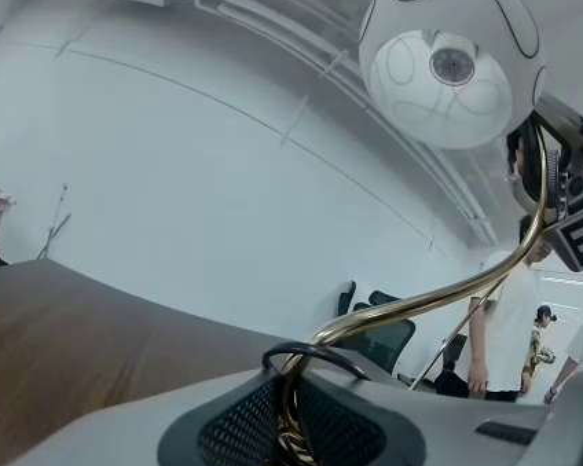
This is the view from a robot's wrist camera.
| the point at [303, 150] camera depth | 1.91 meters |
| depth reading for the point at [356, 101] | 1.75 meters |
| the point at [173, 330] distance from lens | 0.40 meters |
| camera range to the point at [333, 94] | 2.09 meters |
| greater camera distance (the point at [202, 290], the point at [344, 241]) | The point at [344, 241] |
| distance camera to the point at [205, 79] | 1.59 meters |
